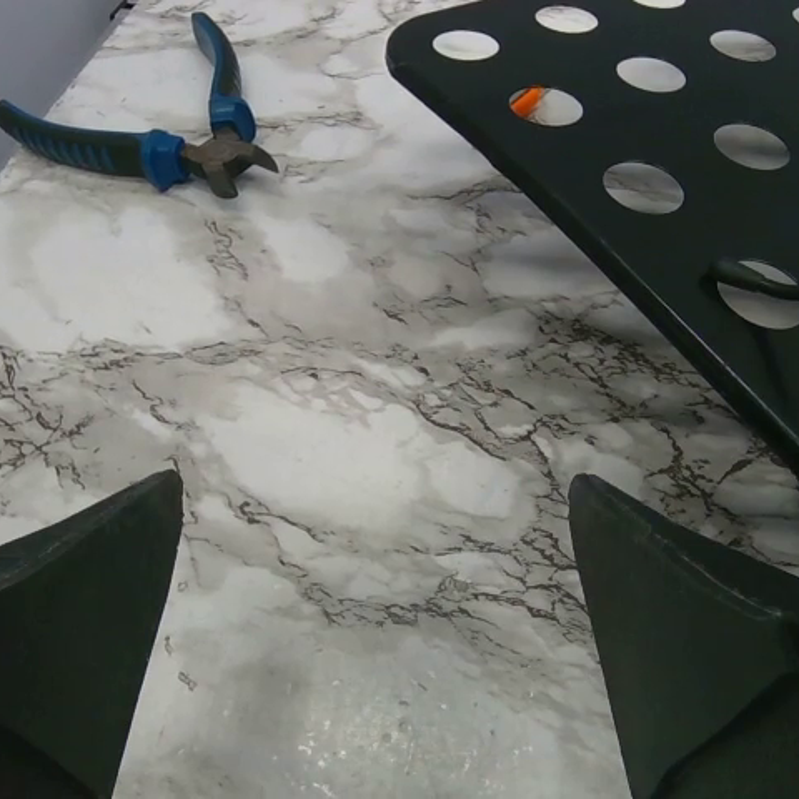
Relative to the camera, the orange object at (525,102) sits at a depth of 8 in.
